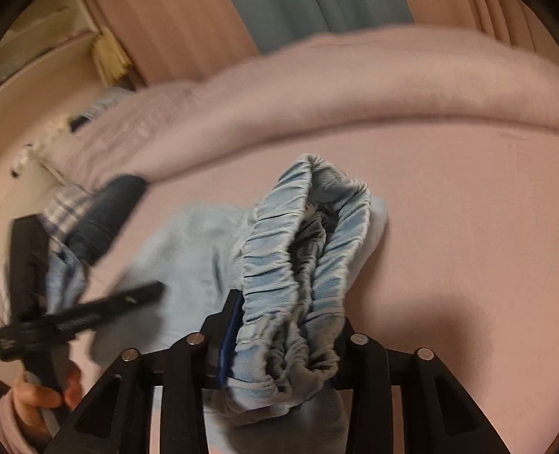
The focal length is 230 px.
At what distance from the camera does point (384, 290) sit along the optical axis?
13.2 cm

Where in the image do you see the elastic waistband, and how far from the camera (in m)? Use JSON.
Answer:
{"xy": [274, 243], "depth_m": 0.092}

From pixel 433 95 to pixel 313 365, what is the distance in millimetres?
305

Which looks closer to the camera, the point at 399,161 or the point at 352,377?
the point at 352,377

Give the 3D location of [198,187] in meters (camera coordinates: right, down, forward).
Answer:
(-0.130, -0.065, 0.347)

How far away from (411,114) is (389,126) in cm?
3.7

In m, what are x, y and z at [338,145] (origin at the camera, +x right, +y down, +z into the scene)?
(0.071, -0.098, 0.257)

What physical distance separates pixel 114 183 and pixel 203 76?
788mm

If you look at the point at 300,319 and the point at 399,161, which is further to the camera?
the point at 399,161

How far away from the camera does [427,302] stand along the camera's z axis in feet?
0.372

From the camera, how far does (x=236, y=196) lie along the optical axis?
0.278 meters

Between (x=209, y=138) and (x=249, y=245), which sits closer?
(x=249, y=245)

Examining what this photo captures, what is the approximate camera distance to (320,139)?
0.282 metres

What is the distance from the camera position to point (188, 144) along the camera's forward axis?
14.77 inches

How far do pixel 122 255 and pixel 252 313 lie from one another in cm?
36.1

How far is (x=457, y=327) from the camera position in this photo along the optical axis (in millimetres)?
94

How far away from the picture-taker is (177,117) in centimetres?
68.9

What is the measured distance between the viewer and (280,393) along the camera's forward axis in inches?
2.66
